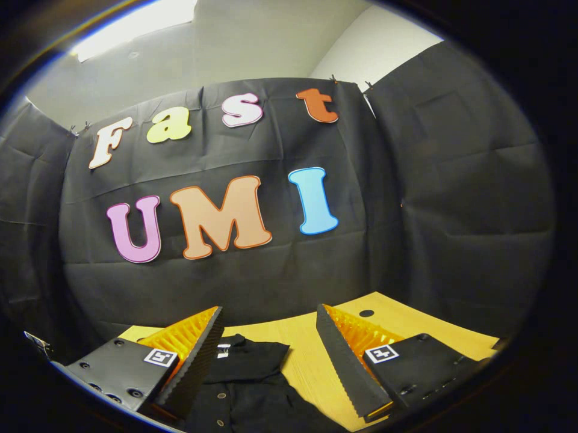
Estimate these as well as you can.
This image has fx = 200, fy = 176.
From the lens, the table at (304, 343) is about 48.3 cm away.
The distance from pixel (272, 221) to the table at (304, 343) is 50.6 cm.
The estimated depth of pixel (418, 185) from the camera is 82.6 cm.
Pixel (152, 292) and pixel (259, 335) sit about 47.1 cm from each other.
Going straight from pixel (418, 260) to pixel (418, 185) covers 43.0 cm.
